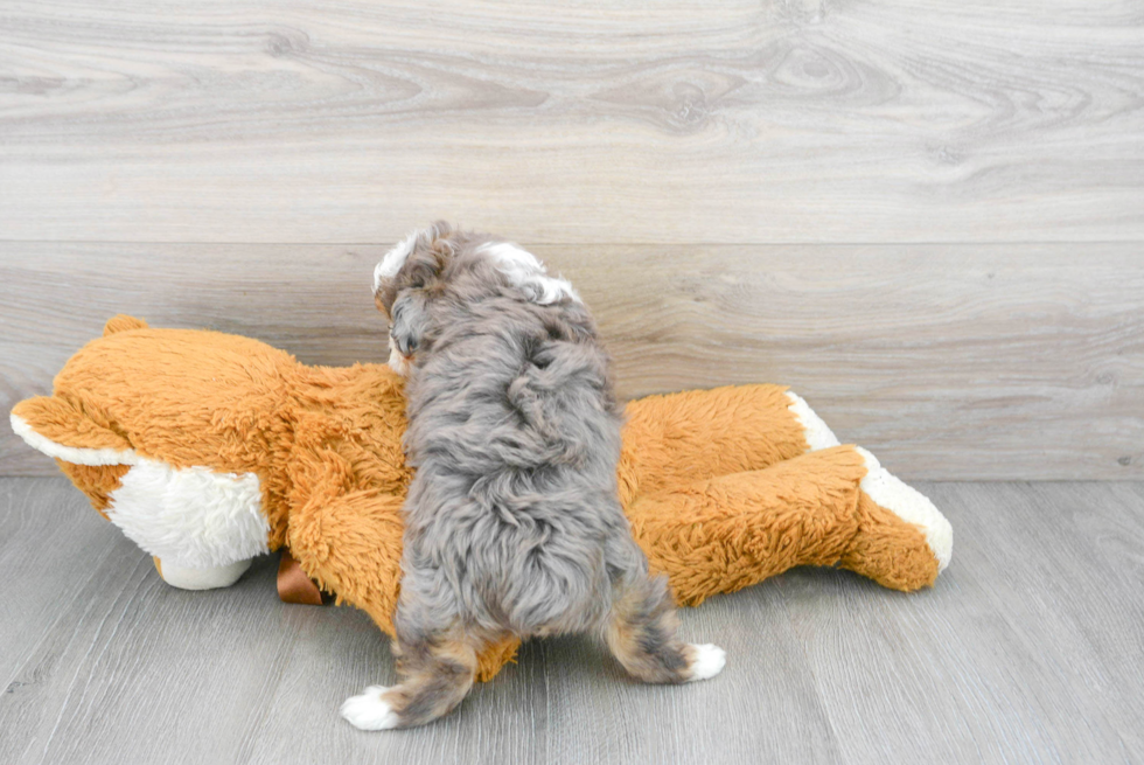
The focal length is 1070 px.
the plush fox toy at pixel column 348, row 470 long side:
25.6 inches
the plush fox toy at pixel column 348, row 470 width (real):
8.4 inches
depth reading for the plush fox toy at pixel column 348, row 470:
28.3 inches
